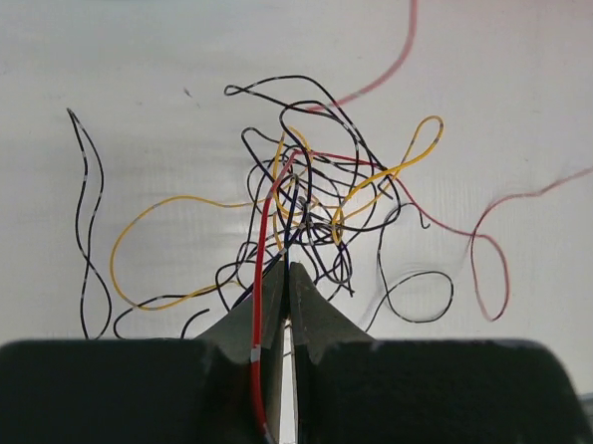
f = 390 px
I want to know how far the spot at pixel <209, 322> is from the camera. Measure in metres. 0.283 metres
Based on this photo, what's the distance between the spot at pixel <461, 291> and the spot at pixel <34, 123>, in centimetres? 35.1 centimetres
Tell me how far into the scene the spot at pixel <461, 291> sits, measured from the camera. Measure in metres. 0.335 metres
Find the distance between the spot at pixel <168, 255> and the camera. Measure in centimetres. 27.2 centimetres
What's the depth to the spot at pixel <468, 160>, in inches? 12.9 inches
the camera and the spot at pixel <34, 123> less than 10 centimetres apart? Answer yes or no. No
